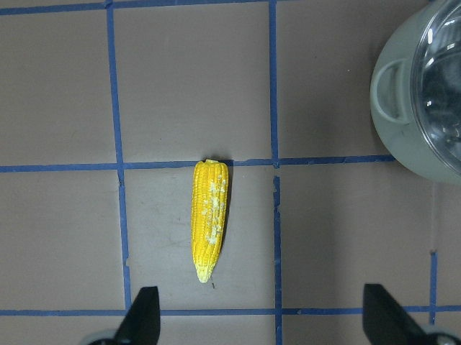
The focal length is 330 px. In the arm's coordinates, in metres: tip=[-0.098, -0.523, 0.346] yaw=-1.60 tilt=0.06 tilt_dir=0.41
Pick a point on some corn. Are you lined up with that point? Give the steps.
Corn: pixel (208, 215)
Going straight down, the gripper lands at: (248, 198)
Offset right in the image ≈ -0.058 m
Offset up in the image ≈ -0.018 m
Image right, in the arm's axes = (cos(yaw), sin(yaw)) = (cos(-1.60), sin(-1.60)) = (-0.029, -1.000)
Image up, in the arm's axes = (-sin(yaw), cos(yaw)) = (1.000, -0.029)
Move = offset right × image right + offset up × image up = -0.058 × (-0.029, -1.000) + (-0.018) × (1.000, -0.029) = (-0.016, 0.059) m
Goal = tip + move = (-0.098, -0.523) + (-0.016, 0.059) = (-0.114, -0.464) m
Length of the move = √((-0.016)² + 0.059²) = 0.061 m
Lined up (within 0.02 m)? 0.061 ≥ 0.02, so no
